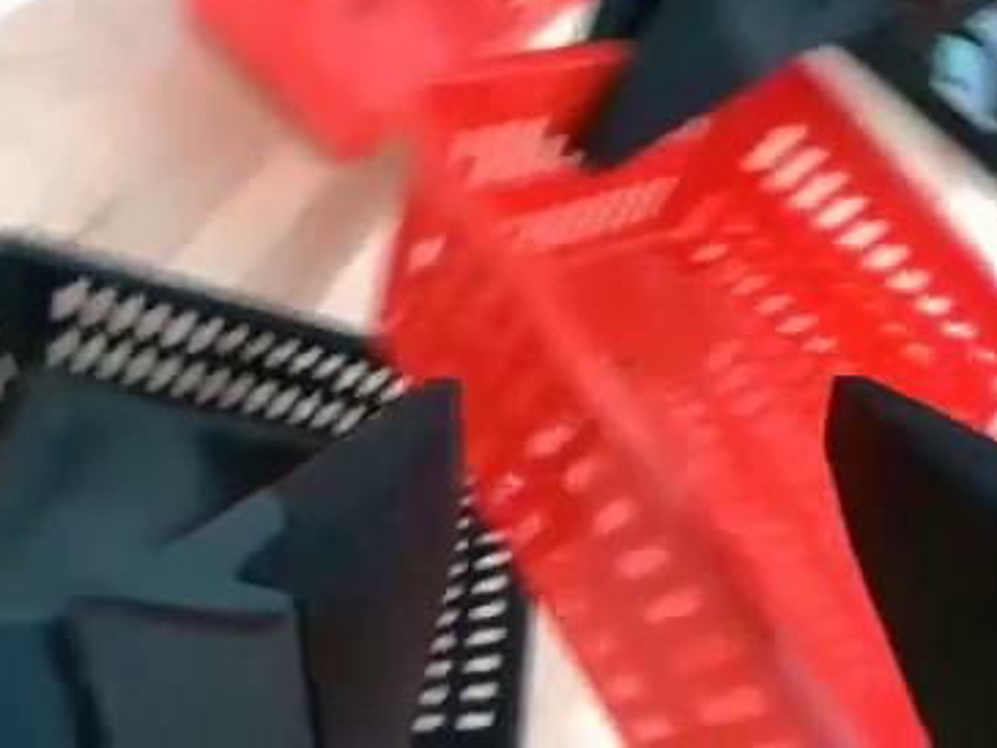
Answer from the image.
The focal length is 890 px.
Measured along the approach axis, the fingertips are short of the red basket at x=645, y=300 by 8.6 centimeters.
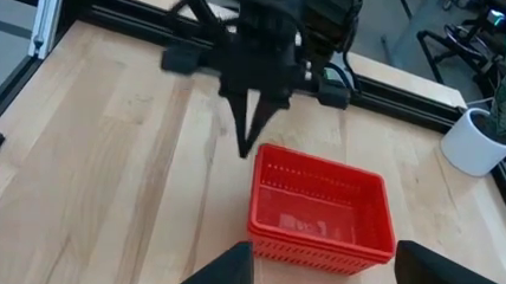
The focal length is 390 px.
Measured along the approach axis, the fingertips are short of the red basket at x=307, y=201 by 34.6 centimeters.
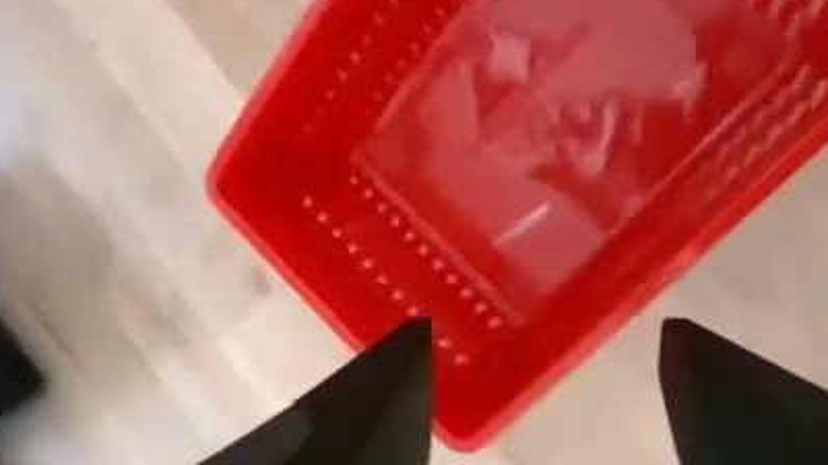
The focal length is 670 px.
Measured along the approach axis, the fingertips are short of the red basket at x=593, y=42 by 12.6 centimeters.
